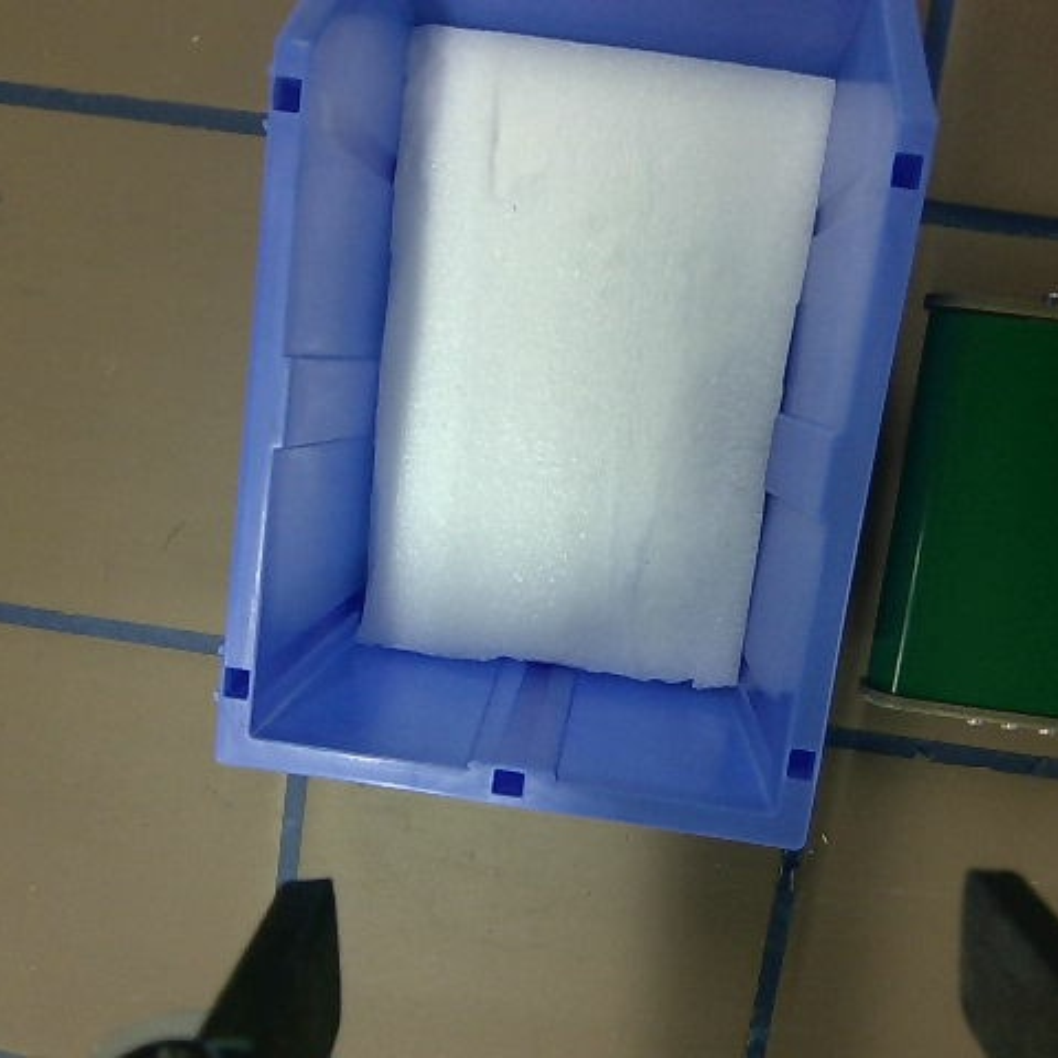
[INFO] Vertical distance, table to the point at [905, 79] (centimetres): 12.4
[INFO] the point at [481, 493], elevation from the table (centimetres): 3.2
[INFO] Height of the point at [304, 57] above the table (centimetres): 13.9
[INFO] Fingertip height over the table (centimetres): 31.3
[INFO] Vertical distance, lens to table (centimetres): 46.4
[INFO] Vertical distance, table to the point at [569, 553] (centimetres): 3.2
